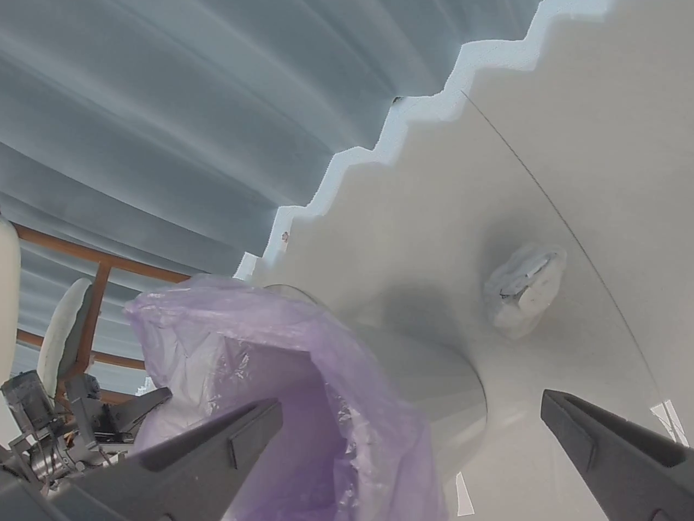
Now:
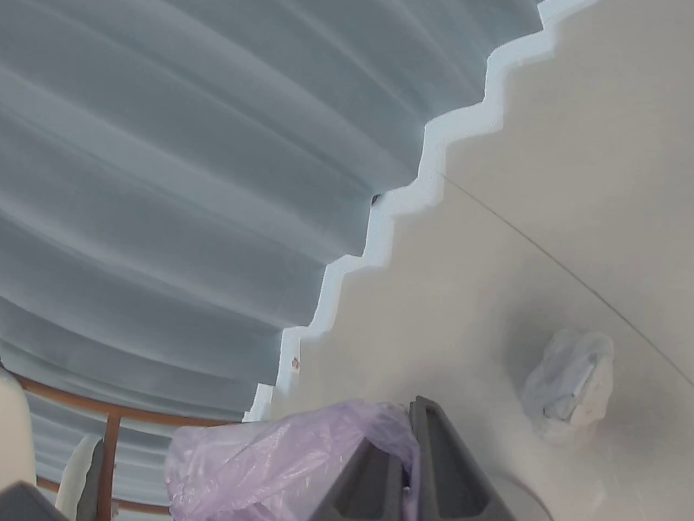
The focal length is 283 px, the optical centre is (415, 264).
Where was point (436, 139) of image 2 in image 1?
[469, 60]
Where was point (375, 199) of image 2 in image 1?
[396, 100]
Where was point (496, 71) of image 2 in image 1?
[544, 17]
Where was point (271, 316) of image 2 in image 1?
[272, 190]
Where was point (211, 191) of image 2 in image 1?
[246, 57]
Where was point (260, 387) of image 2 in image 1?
[246, 256]
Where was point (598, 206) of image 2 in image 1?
[591, 157]
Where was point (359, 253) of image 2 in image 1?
[370, 147]
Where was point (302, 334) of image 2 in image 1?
[297, 213]
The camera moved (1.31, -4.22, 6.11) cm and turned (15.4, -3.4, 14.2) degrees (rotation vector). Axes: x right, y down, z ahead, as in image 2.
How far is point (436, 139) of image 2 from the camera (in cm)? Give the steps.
In image 1: (469, 60)
Lens distortion: too large to triangulate
Depth ~ 53.0 cm
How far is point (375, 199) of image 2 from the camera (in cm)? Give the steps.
In image 1: (396, 100)
Lens distortion: too large to triangulate
Depth ~ 60.9 cm
